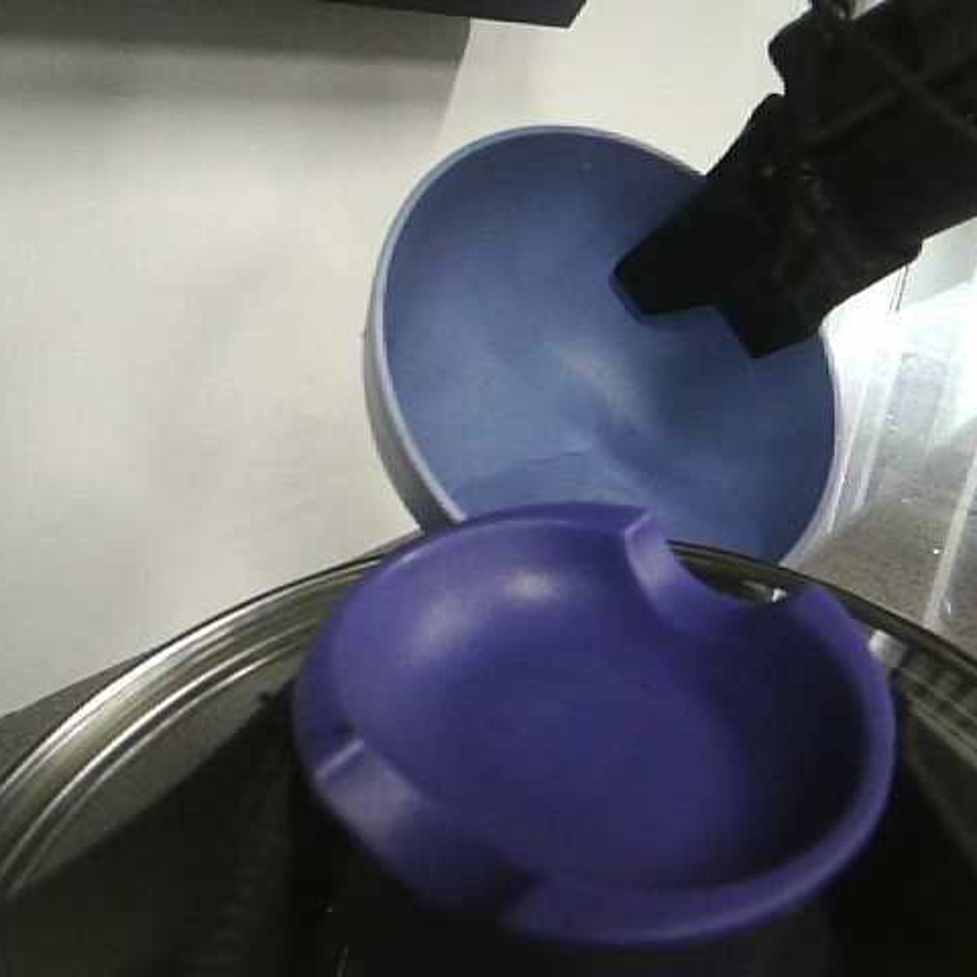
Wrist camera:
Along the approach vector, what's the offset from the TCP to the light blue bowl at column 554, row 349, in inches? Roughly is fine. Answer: 9 in.
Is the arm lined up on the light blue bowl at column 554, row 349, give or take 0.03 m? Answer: Yes.
